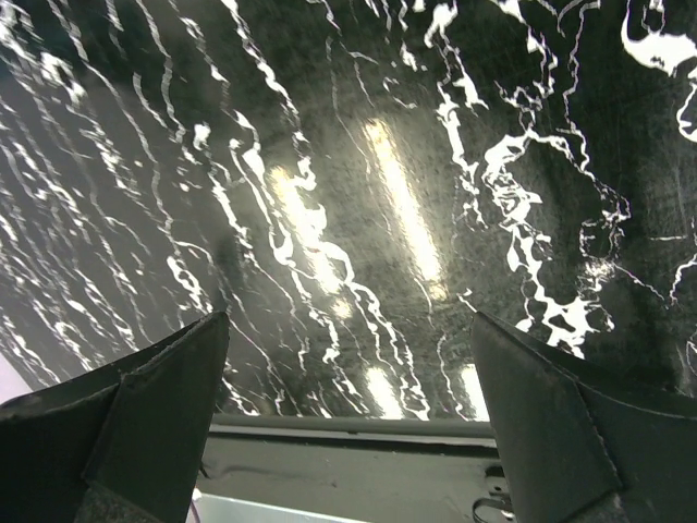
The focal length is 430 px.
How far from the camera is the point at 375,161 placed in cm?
27.4

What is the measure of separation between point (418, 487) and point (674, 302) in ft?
0.957

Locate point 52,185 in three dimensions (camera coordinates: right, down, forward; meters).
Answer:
(-0.303, -0.081, 0.426)

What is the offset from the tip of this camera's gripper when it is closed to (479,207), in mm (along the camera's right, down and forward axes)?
(80, -55, 112)

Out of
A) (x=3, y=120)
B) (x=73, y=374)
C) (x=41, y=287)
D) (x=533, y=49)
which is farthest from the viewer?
(x=73, y=374)

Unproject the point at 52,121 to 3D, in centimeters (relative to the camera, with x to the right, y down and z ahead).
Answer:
(-27.0, -13.0, 37.9)

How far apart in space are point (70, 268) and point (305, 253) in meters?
0.329

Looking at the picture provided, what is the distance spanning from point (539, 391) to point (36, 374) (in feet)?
2.730

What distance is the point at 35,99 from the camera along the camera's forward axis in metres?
0.374

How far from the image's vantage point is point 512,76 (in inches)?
8.68

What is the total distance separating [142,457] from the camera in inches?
3.49

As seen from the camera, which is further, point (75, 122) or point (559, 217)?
point (75, 122)

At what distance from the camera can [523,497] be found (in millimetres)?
106

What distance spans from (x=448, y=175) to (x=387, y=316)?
0.123 m

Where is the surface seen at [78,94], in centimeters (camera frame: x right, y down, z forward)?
(-22.7, -14.3, 35.0)

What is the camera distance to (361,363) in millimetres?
371

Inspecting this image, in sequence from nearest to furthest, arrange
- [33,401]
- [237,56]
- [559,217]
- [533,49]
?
[33,401] → [533,49] → [559,217] → [237,56]

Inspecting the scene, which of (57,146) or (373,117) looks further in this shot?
(57,146)

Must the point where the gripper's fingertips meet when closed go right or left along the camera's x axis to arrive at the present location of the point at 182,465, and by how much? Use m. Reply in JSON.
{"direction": "left", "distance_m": 0.042}

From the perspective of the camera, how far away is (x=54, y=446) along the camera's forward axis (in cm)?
6.3

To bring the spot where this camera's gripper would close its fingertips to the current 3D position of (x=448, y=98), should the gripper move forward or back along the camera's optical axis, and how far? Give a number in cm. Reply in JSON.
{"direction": "forward", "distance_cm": 8.9}

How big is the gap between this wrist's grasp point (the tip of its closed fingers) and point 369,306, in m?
0.187

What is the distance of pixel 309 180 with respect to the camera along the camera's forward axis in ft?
0.986

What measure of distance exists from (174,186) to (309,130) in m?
0.145

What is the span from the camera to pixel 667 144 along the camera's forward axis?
0.208 m

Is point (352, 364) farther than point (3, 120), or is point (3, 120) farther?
point (3, 120)

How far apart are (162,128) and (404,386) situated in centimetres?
28.7
